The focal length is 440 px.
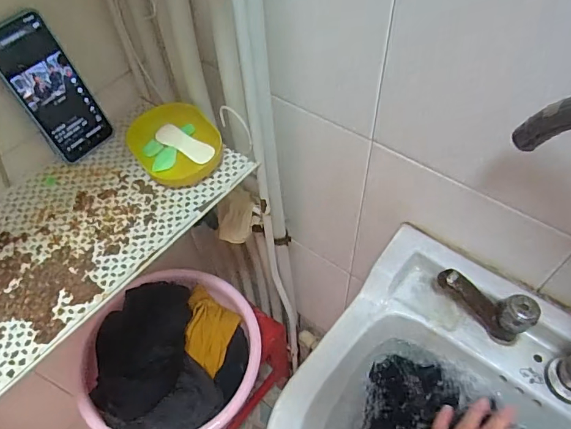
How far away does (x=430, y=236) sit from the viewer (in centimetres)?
60.6

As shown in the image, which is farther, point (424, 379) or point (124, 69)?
point (124, 69)

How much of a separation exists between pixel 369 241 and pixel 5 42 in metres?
0.562

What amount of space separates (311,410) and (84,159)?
44.9 cm

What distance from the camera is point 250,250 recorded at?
95.9 cm

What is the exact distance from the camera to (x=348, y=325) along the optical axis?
0.564 meters

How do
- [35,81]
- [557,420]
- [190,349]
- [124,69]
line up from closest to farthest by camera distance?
[557,420] < [35,81] < [124,69] < [190,349]

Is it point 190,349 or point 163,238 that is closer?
point 163,238

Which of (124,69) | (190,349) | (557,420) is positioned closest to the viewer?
(557,420)

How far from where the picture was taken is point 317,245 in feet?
2.708

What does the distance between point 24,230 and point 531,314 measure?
2.002ft

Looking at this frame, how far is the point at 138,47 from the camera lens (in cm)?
64.6

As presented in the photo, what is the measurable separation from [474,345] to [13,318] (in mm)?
540

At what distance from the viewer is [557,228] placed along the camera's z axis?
474 millimetres

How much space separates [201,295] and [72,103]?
44.8 cm

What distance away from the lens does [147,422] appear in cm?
70.6

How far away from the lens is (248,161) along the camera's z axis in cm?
58.9

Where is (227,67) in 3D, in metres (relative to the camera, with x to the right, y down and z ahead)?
(-0.073, -0.182, 0.560)

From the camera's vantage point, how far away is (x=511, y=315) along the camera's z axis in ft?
1.647

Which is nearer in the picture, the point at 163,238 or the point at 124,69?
the point at 163,238

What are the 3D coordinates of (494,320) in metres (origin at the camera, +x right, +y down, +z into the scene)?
(0.254, 0.129, 0.530)

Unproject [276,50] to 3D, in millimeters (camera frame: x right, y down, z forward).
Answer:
(-11, -207, 576)

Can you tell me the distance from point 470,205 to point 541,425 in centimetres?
28.3
